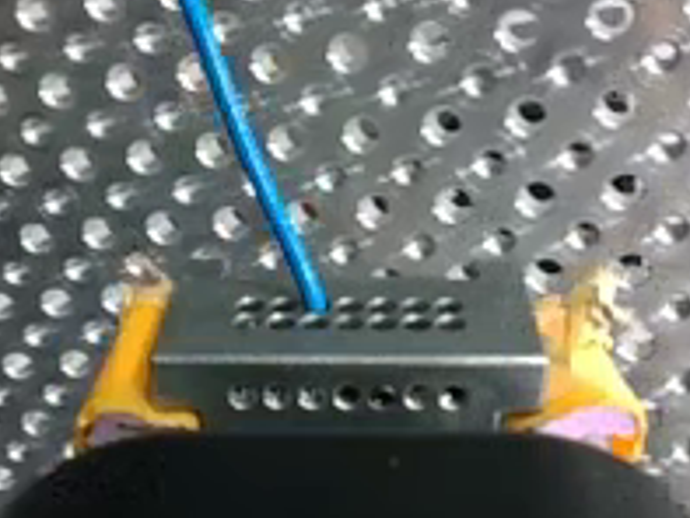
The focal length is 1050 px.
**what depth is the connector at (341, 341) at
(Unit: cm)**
About 11.6 centimeters

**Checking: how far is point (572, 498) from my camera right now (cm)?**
About 8.2 centimeters

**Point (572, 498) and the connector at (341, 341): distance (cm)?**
About 4.0 centimeters

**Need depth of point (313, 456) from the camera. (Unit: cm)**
About 8.5 centimeters

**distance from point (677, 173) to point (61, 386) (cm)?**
About 18.9 centimeters

